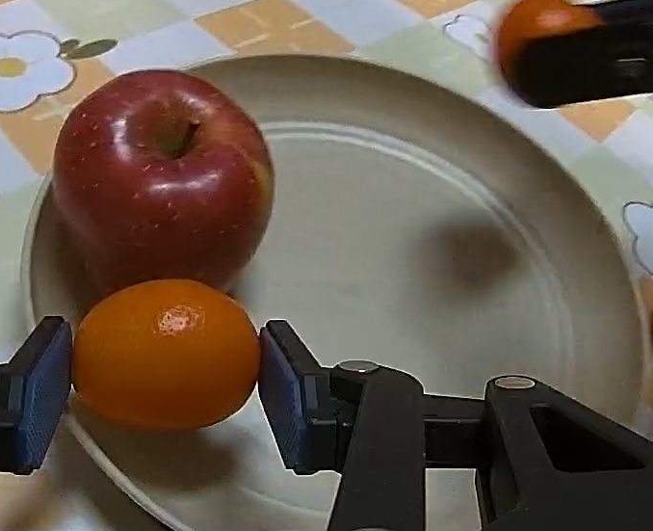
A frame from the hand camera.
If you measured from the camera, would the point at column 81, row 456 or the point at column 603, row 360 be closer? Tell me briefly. Going with the point at column 81, row 456.
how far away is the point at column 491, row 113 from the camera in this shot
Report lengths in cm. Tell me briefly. Its depth is about 27.4 cm.
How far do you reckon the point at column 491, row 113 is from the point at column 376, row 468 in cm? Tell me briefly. It's about 21.5 cm.
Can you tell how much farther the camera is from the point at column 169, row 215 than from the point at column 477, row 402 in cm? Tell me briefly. 6.0 cm farther.
